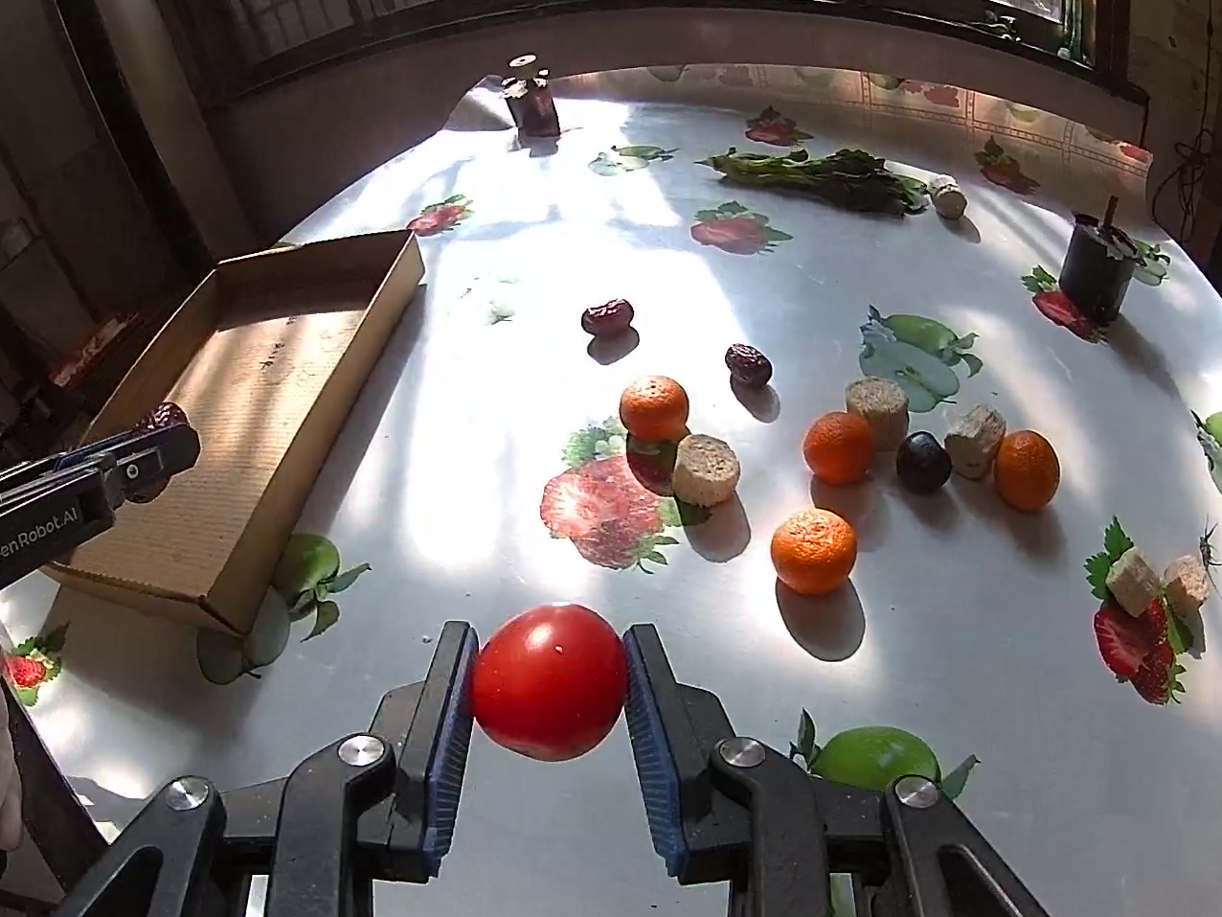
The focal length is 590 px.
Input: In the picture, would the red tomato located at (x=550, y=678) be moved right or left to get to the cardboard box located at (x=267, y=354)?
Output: Left
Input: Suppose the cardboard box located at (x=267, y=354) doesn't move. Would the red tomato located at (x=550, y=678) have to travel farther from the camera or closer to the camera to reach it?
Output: Farther
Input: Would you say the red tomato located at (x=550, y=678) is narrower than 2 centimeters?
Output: No
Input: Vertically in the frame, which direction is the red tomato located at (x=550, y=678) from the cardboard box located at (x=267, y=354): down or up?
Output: Down
